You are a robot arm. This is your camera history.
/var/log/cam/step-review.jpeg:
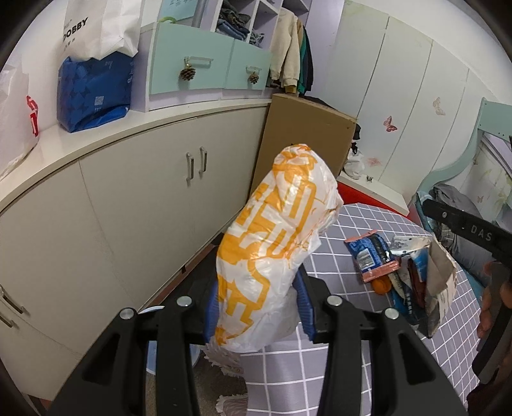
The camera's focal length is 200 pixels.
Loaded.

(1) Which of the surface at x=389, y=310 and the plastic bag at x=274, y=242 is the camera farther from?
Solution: the plastic bag at x=274, y=242
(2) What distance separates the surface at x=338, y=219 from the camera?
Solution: 34.2 cm
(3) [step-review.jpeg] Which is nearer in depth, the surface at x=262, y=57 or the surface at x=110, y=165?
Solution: the surface at x=110, y=165
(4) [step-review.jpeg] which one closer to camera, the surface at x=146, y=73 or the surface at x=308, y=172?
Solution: the surface at x=308, y=172
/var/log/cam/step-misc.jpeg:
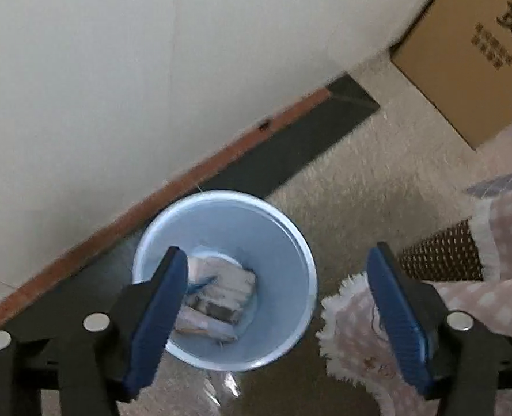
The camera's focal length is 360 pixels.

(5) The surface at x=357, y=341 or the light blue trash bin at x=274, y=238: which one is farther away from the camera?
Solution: the light blue trash bin at x=274, y=238
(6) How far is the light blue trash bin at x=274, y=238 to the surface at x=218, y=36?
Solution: 30.3 cm
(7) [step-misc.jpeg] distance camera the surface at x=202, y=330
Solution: 61.1 cm
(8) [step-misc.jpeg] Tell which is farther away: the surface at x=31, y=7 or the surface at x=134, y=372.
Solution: the surface at x=31, y=7
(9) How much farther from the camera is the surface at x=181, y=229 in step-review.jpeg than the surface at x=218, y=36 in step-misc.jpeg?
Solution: 36.0 cm
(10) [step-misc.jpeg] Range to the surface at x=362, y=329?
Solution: 36.9 cm
